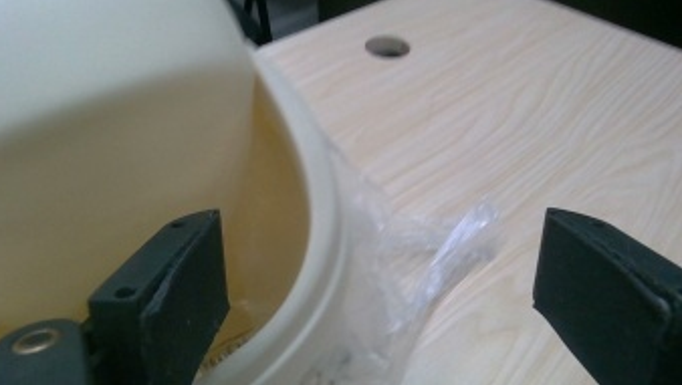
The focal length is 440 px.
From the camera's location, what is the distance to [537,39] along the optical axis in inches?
20.05

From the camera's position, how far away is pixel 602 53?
1.611 ft

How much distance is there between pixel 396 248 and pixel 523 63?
0.961 feet

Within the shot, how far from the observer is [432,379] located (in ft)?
0.780

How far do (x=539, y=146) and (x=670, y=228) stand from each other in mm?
113

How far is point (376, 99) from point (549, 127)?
159 mm

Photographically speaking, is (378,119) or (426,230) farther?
(378,119)

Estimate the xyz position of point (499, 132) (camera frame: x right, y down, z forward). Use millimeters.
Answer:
(140, -53, 390)

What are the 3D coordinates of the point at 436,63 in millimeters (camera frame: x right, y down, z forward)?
(101, -136, 467)

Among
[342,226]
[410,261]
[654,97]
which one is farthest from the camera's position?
[654,97]

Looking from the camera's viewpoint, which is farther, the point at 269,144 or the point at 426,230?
the point at 426,230

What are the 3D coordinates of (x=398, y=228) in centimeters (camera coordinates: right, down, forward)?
(4.0, 2.6, 31.0)

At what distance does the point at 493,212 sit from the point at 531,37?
11.54 inches

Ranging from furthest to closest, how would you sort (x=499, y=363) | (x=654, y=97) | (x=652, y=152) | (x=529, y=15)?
(x=529, y=15) > (x=654, y=97) > (x=652, y=152) > (x=499, y=363)

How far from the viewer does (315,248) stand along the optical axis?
11.5 centimetres

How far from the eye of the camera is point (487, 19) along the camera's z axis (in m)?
0.540

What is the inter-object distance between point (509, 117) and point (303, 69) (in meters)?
0.207

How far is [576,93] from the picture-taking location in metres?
0.436

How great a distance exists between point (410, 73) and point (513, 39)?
0.488ft

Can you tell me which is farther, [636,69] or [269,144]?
[636,69]

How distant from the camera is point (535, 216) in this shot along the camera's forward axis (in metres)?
0.323

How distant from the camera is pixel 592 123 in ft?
1.320

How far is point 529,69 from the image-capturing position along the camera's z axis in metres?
0.463
